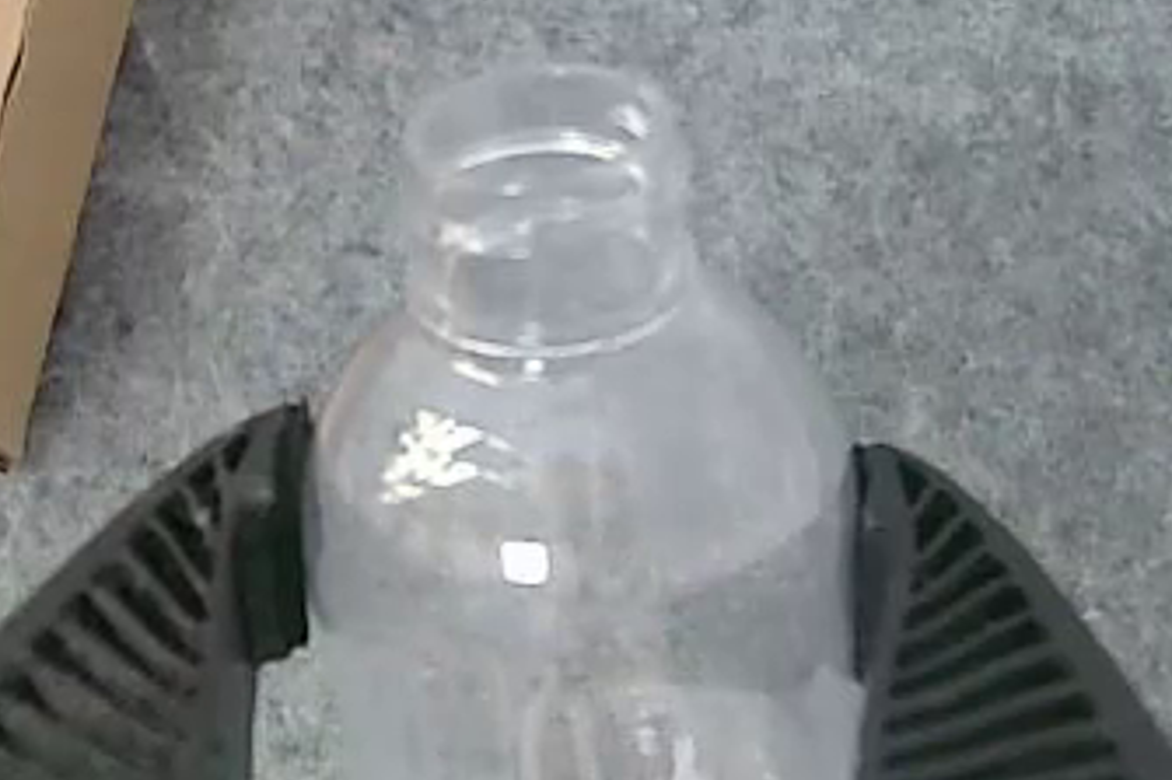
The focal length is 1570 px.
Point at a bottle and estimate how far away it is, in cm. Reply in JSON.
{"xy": [582, 536], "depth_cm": 12.5}
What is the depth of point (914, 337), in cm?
27.9
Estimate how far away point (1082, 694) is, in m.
0.100
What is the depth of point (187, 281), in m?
0.275
